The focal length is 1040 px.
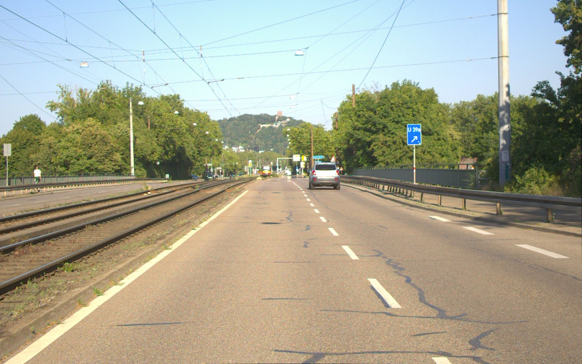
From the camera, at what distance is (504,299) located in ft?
40.0

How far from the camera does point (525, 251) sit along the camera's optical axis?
18.6 meters

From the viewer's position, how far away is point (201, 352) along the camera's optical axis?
8582 mm

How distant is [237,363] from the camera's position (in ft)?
26.6

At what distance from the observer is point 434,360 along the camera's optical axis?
27.2 feet

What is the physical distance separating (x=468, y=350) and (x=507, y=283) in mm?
5167

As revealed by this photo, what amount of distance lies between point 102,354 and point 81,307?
2612 mm

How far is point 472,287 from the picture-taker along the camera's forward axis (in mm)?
13290

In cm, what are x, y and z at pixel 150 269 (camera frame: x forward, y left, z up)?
(1542, 206, -134)

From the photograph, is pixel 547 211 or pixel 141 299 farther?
pixel 547 211

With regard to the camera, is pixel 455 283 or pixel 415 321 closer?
pixel 415 321

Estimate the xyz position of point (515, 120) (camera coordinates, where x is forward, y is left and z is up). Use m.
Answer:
(44.45, -9.70, 2.45)

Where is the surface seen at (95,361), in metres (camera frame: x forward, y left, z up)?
(8.16, 1.52, -1.43)

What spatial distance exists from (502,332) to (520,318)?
3.07ft

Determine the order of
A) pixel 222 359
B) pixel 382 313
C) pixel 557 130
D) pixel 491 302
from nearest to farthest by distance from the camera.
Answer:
pixel 222 359 → pixel 382 313 → pixel 491 302 → pixel 557 130

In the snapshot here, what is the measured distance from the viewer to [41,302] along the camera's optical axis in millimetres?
11109

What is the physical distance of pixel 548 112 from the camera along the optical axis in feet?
136

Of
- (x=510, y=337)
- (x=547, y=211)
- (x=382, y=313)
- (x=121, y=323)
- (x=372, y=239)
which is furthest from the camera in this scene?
(x=547, y=211)

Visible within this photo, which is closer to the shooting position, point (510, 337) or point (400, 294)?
point (510, 337)

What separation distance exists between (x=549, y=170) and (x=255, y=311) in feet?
95.5

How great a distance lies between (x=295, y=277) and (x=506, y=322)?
470cm

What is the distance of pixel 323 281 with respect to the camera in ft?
46.2

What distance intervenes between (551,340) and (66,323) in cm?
453
